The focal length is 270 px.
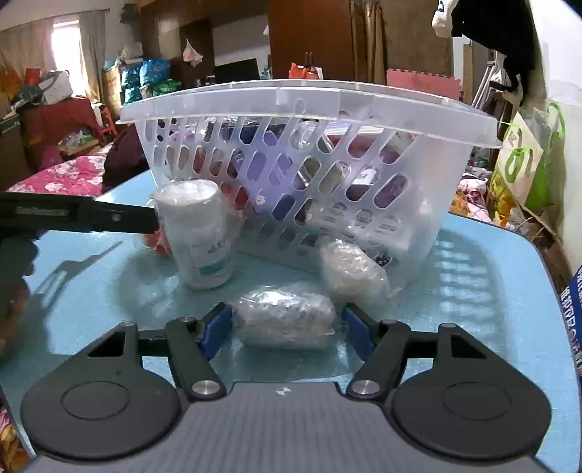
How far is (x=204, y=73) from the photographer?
2.701m

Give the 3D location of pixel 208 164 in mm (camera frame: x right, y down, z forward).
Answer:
(-55, -56, 180)

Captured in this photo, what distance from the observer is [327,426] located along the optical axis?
4.5cm

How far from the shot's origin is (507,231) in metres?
0.238

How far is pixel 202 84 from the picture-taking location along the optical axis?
272.2 cm

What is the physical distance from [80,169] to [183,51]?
2.118 metres

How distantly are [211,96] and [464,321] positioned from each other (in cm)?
21.6

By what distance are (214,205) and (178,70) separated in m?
3.339

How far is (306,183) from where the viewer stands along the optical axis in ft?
0.515

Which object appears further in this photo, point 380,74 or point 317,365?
point 380,74

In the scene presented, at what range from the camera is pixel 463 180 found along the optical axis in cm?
81.0

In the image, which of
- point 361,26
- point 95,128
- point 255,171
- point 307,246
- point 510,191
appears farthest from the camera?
point 95,128

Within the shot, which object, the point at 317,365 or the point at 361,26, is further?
the point at 361,26

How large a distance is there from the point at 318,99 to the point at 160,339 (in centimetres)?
11.7

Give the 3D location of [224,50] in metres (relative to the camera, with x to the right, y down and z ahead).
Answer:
(-0.760, -2.330, 2.608)

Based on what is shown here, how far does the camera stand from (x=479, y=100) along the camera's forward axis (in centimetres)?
117.7

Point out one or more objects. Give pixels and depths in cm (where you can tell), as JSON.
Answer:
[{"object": "clear slotted plastic basket", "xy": [276, 98]}, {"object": "blue table", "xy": [491, 277], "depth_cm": 18.6}]

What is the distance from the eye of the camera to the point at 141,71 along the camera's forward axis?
231.3 cm
